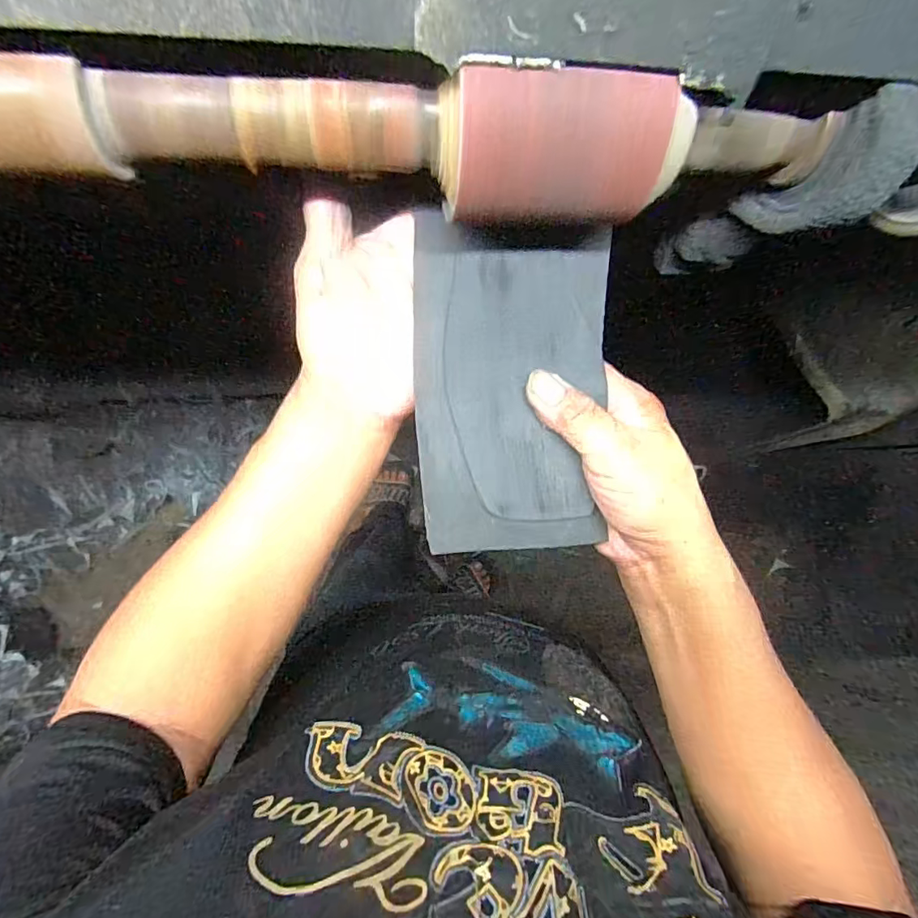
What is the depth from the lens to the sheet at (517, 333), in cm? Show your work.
Edge pixels: (435, 208), (435, 555)
Actual span across the view ≈ 18.4 cm
Apparent span = 555 - 208 = 347 px
Focal length ≈ 510 px
Distance = focal length × actual span / apparent span = 510 × 18.4 / 347 = 27.0 cm
